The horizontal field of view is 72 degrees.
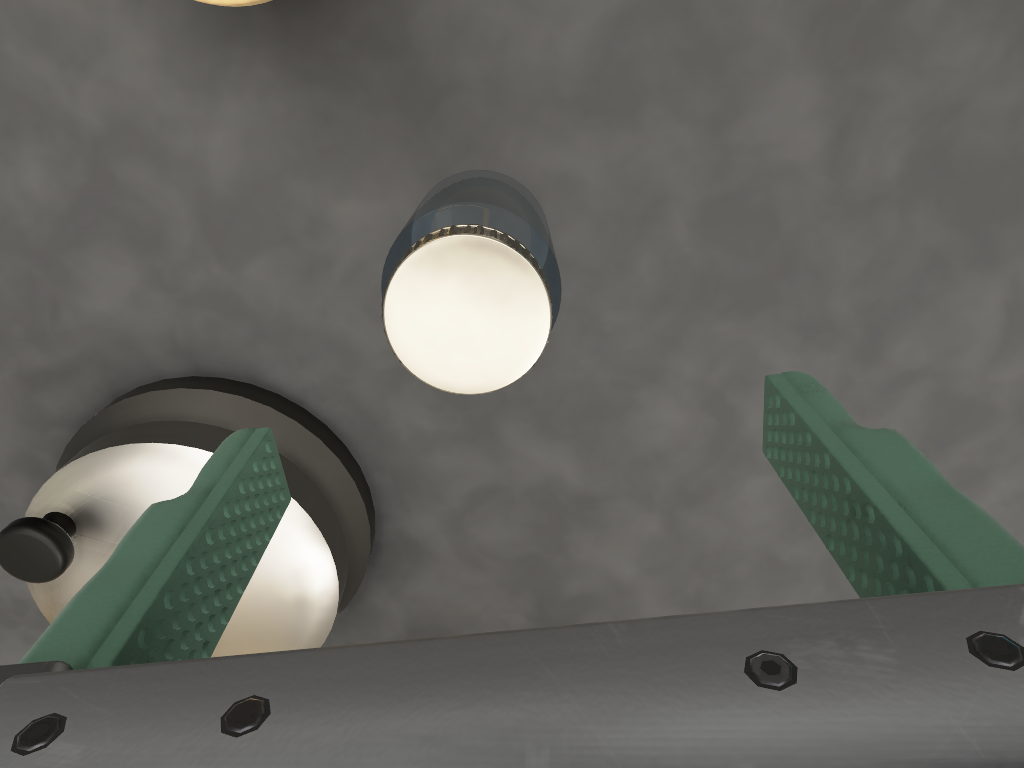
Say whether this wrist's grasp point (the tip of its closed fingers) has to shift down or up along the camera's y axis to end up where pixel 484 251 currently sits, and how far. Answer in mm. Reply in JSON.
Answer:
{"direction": "up", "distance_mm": 61}

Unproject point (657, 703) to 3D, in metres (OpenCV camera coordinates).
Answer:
(0.013, 0.029, 0.065)

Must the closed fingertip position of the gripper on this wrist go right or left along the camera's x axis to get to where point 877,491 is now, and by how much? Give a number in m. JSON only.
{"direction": "right", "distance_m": 0.056}

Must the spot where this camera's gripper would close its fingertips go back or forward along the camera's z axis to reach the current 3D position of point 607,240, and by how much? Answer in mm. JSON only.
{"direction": "forward", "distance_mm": 233}

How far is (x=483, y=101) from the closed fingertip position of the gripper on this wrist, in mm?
259

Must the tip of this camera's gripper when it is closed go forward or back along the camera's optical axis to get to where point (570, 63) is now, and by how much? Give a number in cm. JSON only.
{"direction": "forward", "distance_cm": 19.7}

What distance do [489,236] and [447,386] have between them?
0.061 m

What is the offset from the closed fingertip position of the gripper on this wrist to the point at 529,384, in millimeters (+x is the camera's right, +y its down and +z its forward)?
(9, -12, 268)

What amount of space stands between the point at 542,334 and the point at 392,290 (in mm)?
59

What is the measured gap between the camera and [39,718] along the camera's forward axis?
0.071m

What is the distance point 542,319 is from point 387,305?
5.8cm

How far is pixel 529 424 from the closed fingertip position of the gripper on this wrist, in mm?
280

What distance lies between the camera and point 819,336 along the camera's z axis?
1.378ft

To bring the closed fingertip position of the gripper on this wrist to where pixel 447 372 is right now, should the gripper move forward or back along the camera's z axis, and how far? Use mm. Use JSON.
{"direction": "forward", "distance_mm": 113}

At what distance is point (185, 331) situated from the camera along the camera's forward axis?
417 millimetres

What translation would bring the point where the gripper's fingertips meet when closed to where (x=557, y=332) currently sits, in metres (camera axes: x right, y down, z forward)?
(0.025, -0.043, 0.255)

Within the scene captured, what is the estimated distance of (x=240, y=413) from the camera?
411 millimetres

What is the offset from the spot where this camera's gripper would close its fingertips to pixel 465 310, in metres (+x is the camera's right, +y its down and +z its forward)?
(-0.019, -0.040, 0.103)

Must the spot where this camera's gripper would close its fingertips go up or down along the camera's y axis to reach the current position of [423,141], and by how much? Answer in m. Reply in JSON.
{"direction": "up", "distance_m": 0.141}

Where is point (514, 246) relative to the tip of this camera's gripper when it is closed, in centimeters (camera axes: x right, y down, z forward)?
(-0.1, -6.3, 9.5)
